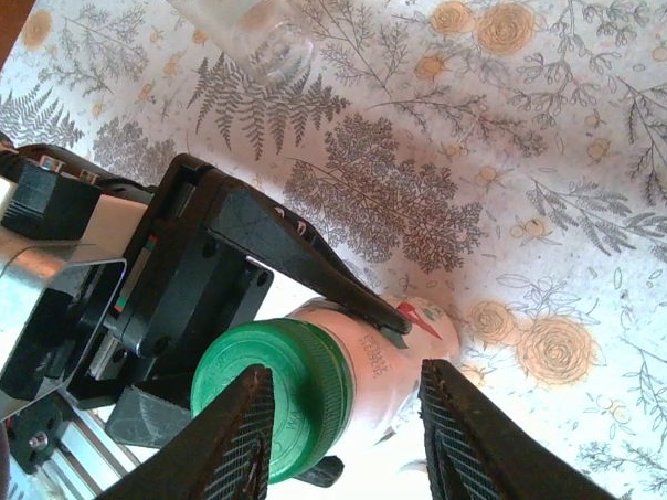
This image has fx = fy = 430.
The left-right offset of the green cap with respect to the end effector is 8 mm left.
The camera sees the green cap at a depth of 105 mm.
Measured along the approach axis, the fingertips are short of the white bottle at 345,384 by 13 mm.
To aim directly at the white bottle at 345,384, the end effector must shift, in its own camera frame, down.
